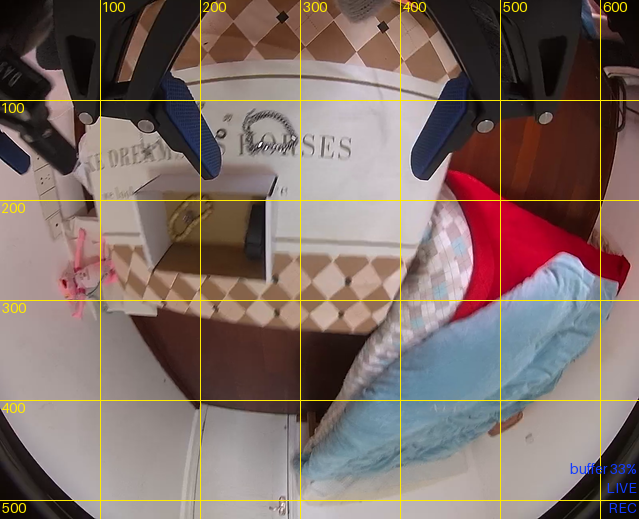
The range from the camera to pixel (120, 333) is 0.912 m.
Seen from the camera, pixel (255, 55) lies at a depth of 0.222 m.
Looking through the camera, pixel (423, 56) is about 0.221 m away.
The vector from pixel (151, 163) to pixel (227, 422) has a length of 2.401 m.
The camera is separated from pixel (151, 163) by 0.285 m.
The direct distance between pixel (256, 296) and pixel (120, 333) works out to 1.096 m.
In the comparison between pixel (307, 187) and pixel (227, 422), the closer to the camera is pixel (307, 187).
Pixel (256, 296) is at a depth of 0.430 m.
